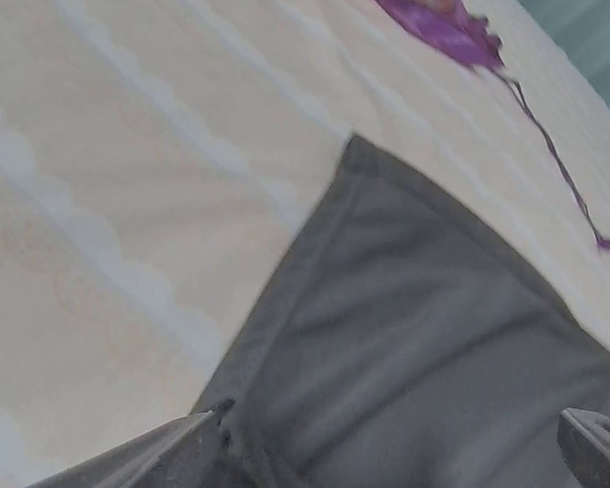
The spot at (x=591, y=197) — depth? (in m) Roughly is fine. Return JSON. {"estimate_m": 0.41}
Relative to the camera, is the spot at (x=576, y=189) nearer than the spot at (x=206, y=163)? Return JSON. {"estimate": false}
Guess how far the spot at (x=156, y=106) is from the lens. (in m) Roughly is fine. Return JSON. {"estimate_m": 0.18}
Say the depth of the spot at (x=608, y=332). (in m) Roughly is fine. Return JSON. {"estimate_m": 0.29}
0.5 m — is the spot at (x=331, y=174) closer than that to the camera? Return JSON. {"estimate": true}
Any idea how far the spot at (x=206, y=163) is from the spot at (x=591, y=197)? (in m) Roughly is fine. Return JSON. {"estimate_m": 0.49}
